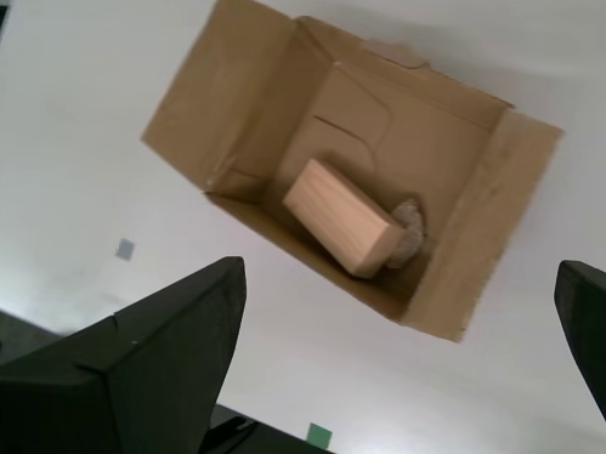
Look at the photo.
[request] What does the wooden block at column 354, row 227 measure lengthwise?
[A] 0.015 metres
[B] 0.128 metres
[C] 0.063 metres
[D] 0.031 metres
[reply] B
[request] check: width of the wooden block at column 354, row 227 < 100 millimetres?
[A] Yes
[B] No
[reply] A
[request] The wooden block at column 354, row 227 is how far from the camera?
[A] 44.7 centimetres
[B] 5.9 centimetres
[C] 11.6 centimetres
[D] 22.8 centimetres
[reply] A
